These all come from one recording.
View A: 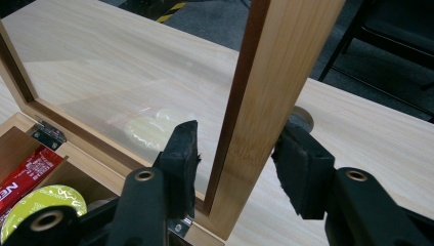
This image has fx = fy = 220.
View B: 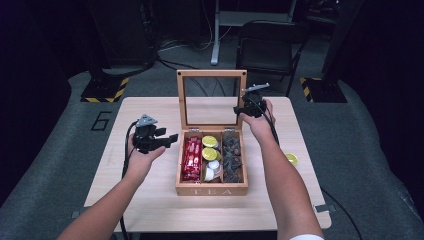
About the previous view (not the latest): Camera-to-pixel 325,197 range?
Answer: 0.075 meters
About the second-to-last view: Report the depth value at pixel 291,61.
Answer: 0.061 meters
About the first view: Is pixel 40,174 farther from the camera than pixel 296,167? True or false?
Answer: true
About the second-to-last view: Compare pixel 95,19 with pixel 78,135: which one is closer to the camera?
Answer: pixel 78,135
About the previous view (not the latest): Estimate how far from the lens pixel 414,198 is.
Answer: 0.244 meters
